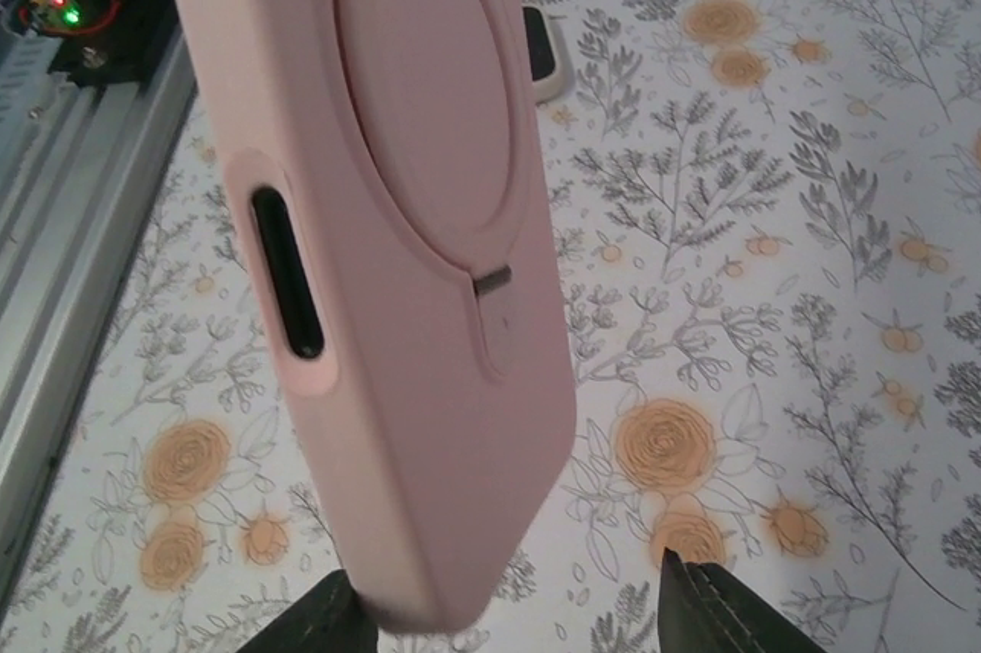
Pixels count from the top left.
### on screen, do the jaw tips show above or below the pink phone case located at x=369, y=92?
below

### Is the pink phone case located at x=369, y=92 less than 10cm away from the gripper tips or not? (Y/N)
Y

